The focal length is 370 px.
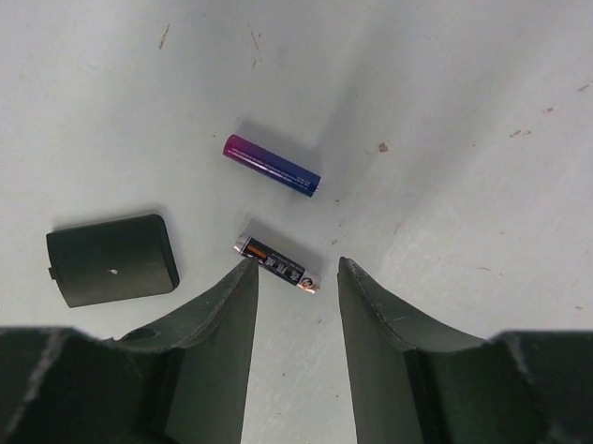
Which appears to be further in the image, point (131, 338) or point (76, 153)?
point (76, 153)

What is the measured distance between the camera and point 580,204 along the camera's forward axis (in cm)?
15.9

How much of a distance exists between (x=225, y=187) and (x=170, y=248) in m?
0.040

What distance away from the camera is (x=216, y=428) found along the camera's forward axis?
0.080 m

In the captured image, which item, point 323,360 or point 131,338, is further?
point 323,360

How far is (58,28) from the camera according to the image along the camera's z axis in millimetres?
157

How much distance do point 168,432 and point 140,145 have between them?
13.5cm

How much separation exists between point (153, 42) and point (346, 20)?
0.082 metres

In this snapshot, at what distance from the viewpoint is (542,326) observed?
172mm

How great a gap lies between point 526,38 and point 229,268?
0.161 meters

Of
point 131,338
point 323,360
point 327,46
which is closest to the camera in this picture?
point 131,338

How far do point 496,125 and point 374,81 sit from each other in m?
0.056

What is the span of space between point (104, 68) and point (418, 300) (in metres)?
0.176

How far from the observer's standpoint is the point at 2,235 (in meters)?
0.178

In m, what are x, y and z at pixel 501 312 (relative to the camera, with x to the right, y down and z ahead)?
(0.097, 0.043, 0.171)

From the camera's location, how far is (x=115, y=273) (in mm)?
170

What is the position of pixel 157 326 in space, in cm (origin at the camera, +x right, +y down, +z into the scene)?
(-3.1, 2.3, 8.1)

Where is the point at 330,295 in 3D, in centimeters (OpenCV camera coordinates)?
(1.6, 3.5, 17.5)

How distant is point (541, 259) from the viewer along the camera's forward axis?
165 mm

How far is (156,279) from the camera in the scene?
6.76 inches

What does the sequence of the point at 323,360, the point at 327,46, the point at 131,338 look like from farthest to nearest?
the point at 323,360 > the point at 327,46 > the point at 131,338

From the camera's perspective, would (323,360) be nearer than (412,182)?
No

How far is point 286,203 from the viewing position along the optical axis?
0.548 ft
